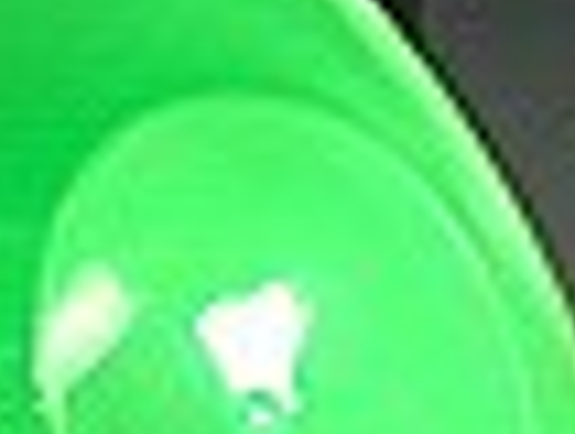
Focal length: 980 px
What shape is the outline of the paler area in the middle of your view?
It has a rounded outline, like the top of an oval.
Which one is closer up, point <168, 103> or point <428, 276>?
point <428, 276>
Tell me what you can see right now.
I see a blurry close-up of a glossy, bright green object with a curved edge, with a dark grey area in the top right corner.
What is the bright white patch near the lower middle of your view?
It looks like light reflecting off a shiny surface.
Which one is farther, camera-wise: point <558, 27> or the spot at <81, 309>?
point <558, 27>
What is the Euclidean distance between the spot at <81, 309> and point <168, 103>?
4.4 centimeters
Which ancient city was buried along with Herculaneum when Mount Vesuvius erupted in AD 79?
Pompeii was buried in that eruption.
